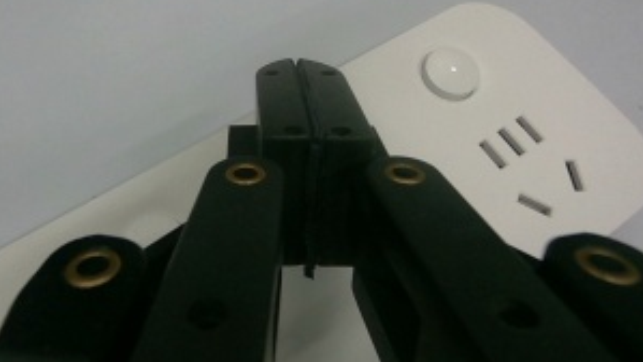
Check whether the width of the round button at pixel 450,74 is under 3 centimeters. (yes/no) Yes
Report the depth value at the white power strip at pixel 478,104. (in cm) Digits only. 12.2
Give me the depth of the round button at pixel 450,74. (in cm) Digits only. 12.4
